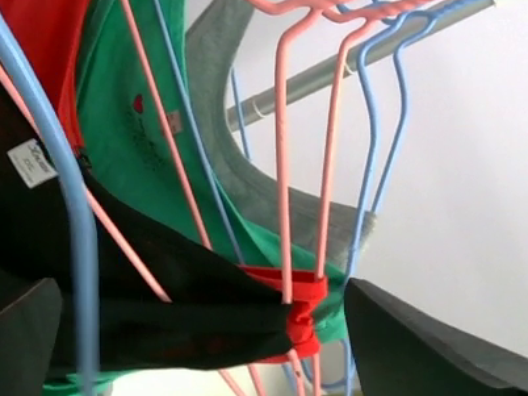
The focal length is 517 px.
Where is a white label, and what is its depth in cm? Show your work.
Pixel: (33, 163)
Endpoints: (20, 145), (42, 182)
Apparent span = √((42 - 20)² + (182 - 145)²) = 43 px
Real span ≈ 2.0 cm
Distance from the camera = focal length × real span / apparent span = 517 × 2.0 / 43 = 24.0 cm
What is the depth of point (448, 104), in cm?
59.9
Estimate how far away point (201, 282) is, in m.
0.260
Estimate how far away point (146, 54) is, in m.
0.344
